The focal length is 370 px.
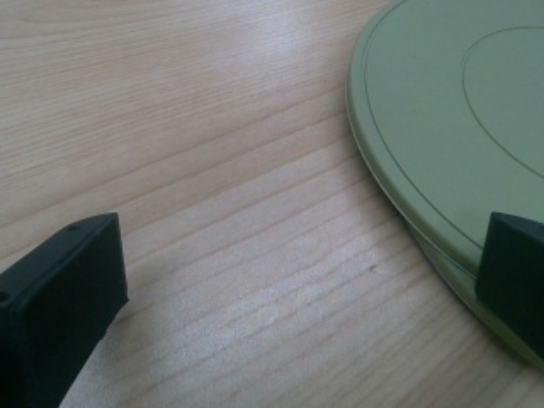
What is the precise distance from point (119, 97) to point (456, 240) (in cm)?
12.6

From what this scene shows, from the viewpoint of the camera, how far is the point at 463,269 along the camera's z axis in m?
0.095

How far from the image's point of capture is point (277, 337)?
102 mm

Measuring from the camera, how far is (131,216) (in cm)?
11.7

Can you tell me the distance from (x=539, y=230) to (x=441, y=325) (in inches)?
1.71

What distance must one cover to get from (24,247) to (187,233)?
5.0cm

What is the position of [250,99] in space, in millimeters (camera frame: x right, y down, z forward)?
(-9, -41, 145)

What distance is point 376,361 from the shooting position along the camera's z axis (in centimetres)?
10.1

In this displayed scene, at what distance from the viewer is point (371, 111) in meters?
0.115

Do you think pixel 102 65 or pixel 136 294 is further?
pixel 102 65

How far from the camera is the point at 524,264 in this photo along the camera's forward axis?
0.249 feet

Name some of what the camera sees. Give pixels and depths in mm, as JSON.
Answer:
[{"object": "top plate", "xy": [512, 109], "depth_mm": 120}]

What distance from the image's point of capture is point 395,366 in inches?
3.96

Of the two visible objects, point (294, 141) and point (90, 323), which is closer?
point (90, 323)

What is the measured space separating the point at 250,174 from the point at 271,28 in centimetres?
8.0

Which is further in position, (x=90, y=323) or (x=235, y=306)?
(x=235, y=306)

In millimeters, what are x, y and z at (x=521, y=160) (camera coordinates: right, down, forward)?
(72, -12, 108)

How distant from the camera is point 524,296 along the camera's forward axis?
77 mm
